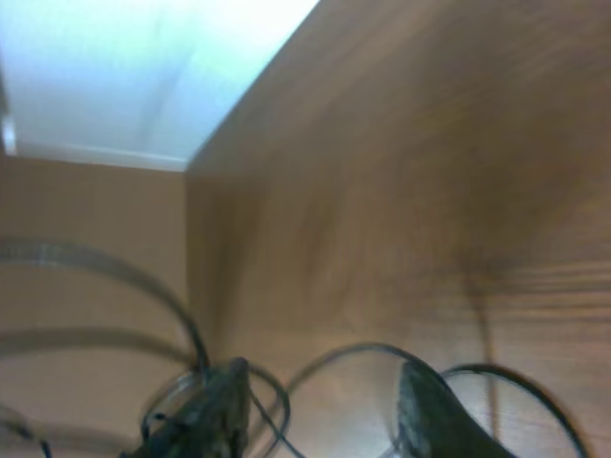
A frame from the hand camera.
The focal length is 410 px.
The distance from the camera to pixel <437, 211> is 35.7 centimetres.
Pixel <327, 200> is at a depth of 51.0 centimetres.
From the lens, pixel <281, 158> is about 62.3 centimetres away.
As far as I can tell, pixel <551, 347> is 26.6 centimetres from the camera.
Between pixel <420, 311> and pixel <345, 337>, the one that lies farther from the camera is pixel <345, 337>.
The z-distance from the camera to pixel <388, 181> is 41.4 centimetres.
Measured point to point, pixel <388, 181> and pixel <551, 347> are 21.2 centimetres apart.
